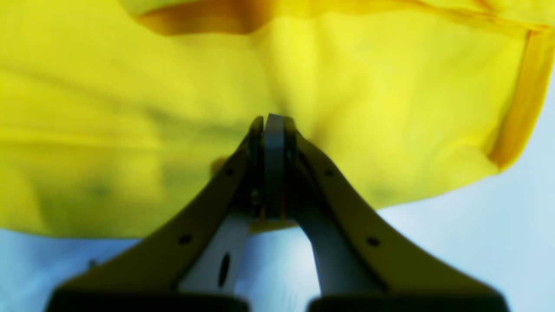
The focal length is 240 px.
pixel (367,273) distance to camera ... 5 centimetres.
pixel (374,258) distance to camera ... 5 centimetres.
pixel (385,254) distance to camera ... 5 centimetres.
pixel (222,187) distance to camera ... 8 centimetres.
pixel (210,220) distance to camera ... 6 centimetres.
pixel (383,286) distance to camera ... 5 centimetres.
